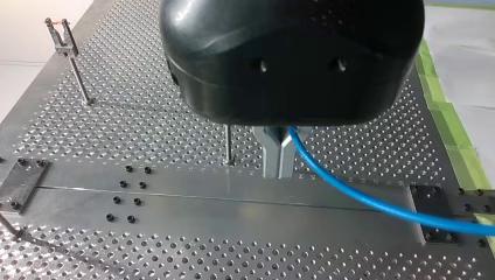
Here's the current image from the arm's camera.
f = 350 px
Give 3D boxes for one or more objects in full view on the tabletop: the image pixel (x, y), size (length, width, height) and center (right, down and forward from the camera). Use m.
- thin metal post: [229, 160]; [0.016, 0.013, 0.067]; [-0.030, 0.011, 0.571] m

